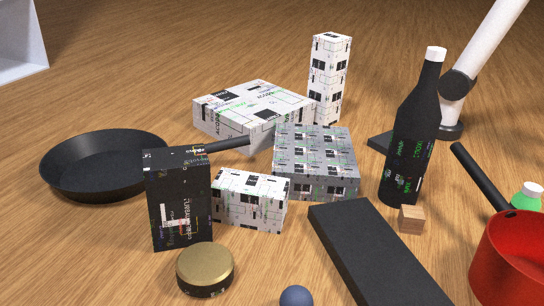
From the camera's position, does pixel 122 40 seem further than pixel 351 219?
Yes

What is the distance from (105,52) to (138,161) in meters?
0.820

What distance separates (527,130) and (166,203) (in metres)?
1.010

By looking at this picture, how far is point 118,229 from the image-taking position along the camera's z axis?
0.667 meters

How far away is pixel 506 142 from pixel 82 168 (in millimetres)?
1020

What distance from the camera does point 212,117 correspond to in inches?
36.76

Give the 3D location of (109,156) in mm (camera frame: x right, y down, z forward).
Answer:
(-353, 7, 855)

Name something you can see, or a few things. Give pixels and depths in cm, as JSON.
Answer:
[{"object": "box", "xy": [251, 113], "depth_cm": 91.7}, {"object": "can", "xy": [204, 269], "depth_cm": 55.7}, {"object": "pan", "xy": [107, 164], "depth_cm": 82.8}]

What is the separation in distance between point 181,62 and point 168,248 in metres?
0.947

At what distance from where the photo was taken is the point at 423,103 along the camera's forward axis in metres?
0.657

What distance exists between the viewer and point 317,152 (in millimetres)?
801

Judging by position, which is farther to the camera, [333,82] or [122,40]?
[122,40]

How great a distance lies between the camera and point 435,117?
0.662 metres

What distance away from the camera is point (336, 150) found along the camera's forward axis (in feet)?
2.654

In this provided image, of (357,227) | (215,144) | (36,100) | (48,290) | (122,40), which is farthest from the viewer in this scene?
(122,40)

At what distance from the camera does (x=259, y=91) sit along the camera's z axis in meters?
1.031

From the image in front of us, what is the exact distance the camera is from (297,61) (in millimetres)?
1513

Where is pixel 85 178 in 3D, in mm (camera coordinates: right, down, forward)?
(-369, 51, 780)
